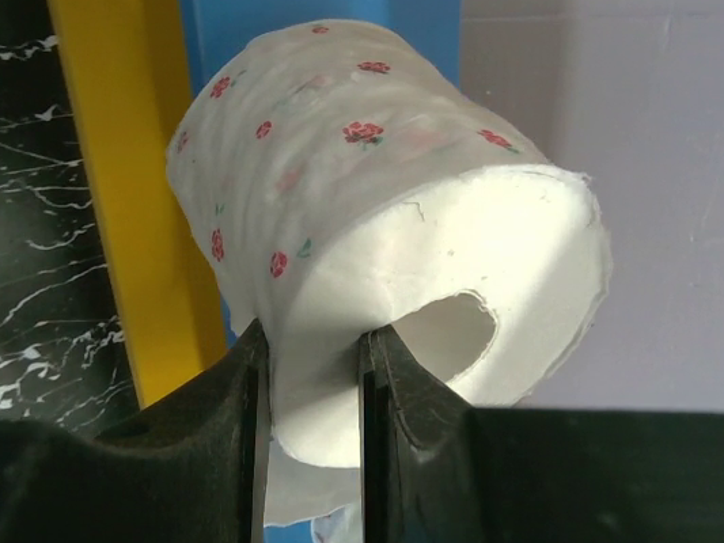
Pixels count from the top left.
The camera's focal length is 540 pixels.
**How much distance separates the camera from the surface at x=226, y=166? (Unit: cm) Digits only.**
15.6

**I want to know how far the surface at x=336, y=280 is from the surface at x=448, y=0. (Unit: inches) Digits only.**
10.7

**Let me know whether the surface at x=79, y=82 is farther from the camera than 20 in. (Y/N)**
N.

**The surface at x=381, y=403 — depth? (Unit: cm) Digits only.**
8.5

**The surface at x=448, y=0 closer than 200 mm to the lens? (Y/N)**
N.

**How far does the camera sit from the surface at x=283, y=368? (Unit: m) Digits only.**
0.126

